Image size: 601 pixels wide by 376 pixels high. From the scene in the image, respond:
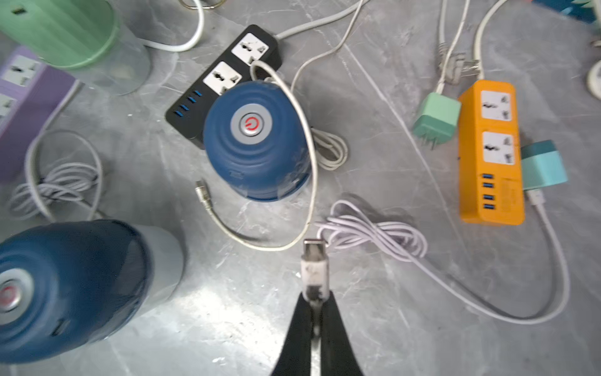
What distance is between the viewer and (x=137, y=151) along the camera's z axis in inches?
10.53

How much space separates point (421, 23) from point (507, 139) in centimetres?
19.5

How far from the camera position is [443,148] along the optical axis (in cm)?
27.0

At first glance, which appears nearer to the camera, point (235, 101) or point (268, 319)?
point (235, 101)

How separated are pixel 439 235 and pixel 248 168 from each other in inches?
9.02

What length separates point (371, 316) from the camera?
9.03 inches

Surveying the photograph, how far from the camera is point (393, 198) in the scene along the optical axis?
0.841 feet

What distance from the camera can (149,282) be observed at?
185 mm

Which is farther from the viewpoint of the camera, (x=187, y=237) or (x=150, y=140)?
(x=150, y=140)

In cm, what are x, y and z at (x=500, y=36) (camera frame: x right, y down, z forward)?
(27.6, -19.8, 30.4)

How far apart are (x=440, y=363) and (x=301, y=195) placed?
0.731 feet

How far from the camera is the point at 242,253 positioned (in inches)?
9.58

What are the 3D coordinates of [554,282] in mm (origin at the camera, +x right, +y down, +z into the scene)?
(277, 106, 237)

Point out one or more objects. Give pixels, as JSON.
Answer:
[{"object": "white cable plug", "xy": [313, 260]}]

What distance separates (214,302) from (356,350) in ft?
0.527

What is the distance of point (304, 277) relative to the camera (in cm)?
8.0

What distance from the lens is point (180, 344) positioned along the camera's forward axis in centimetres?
22.4
